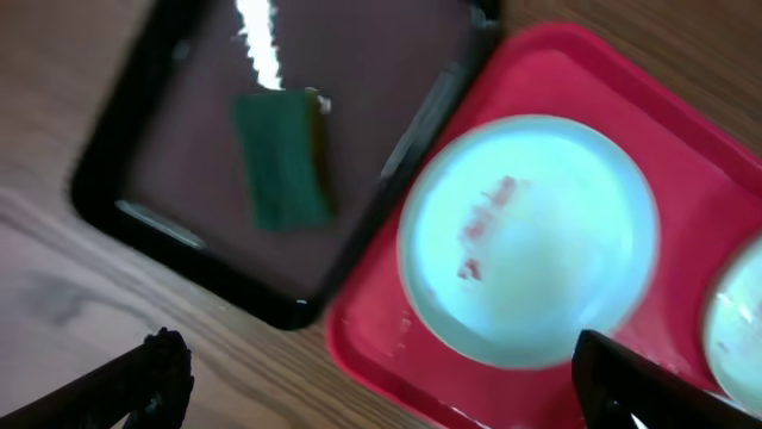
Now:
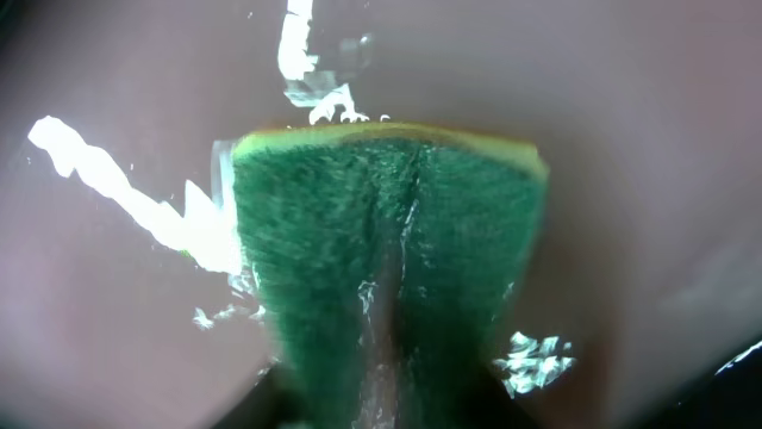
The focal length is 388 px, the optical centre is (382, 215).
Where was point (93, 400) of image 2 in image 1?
[195, 221]
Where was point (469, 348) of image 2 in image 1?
on the gripper
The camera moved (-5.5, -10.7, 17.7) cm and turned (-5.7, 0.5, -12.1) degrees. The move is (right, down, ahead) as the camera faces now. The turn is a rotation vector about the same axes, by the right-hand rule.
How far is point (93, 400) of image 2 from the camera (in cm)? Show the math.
Same point in image 1: (195, 221)
Lens distortion: small
Corrected for the turn = (195, 221) rotated by (5.7, -0.5, 12.1) degrees = (196, 142)
Disparity in y = 142 - 400 = -258 px
Pixels from centre = 142 - 215 = -73 px
Depth = (focal length · move down - pixels from centre · move ahead) / disparity = (388 · (-10.7) - (-73) · 17.7) / (-258) = (-4151.6 - (-1292.1)) / (-258) = -2859.5 / (-258) = 11.1 cm
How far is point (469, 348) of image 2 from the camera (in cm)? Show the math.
Same point in image 1: it moves with the camera, so can't triangulate
Depth ≈ 7.7 cm
